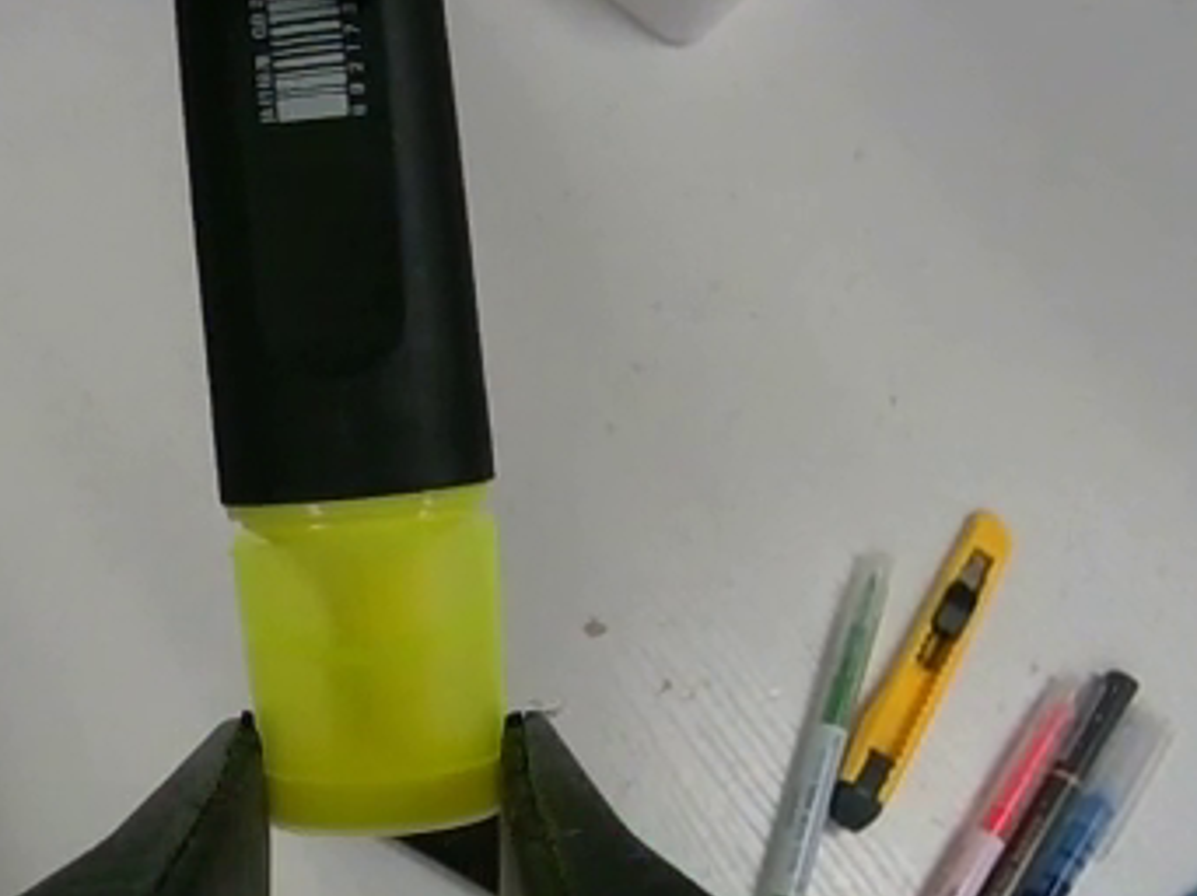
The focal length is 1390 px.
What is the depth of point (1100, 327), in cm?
41.9
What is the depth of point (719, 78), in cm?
42.7
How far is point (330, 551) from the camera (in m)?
0.129
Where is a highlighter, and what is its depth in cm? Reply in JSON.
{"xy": [316, 92], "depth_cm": 12.6}
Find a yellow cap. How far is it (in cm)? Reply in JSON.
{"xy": [372, 593], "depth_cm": 13.0}
